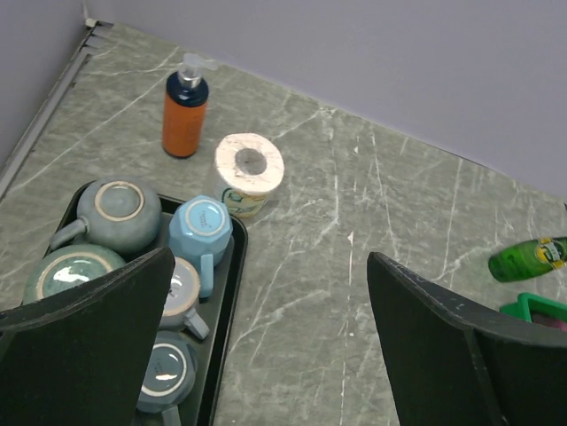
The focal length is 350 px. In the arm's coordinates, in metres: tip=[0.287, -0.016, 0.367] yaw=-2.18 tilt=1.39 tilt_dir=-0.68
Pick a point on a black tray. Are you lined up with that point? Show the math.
Black tray: pixel (215, 310)
Going straight down, the gripper lands at: (180, 350)
Offset right in the picture ≈ 0.039 m
Offset up in the picture ≈ 0.054 m
Picture right, in the arm's axes = (cos(yaw), sin(yaw)) = (cos(-2.18), sin(-2.18)) = (-0.572, -0.820)
Picture up, in the arm's axes = (-sin(yaw), cos(yaw)) = (0.820, -0.572)
Move = offset right * picture right + offset up * picture up = 0.039 * (-0.572, -0.820) + 0.054 * (0.820, -0.572) = (0.022, -0.063) m
Target = tip + move = (0.287, -0.016) + (0.022, -0.063) = (0.309, -0.079) m
Distance to move = sqrt(0.022^2 + (-0.063)^2) = 0.067 m
Lined up (within 0.02 m)? 0.067 >= 0.02, so no
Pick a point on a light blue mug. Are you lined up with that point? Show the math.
Light blue mug: pixel (201, 224)
Going straight down, the gripper lands at: (180, 350)
Offset right in the picture ≈ -0.005 m, after correcting for the viewing angle (in raw pixels, the point is right of the landing spot)
Offset up in the picture ≈ 0.127 m
Picture right, in the arm's axes = (cos(yaw), sin(yaw)) = (cos(-2.18), sin(-2.18)) = (-0.572, -0.820)
Picture up, in the arm's axes = (-sin(yaw), cos(yaw)) = (0.820, -0.572)
Move = offset right * picture right + offset up * picture up = -0.005 * (-0.572, -0.820) + 0.127 * (0.820, -0.572) = (0.107, -0.069) m
Target = tip + move = (0.287, -0.016) + (0.107, -0.069) = (0.394, -0.085) m
Distance to move = sqrt(0.107^2 + (-0.069)^2) = 0.127 m
Lined up (within 0.02 m)? 0.127 >= 0.02, so no
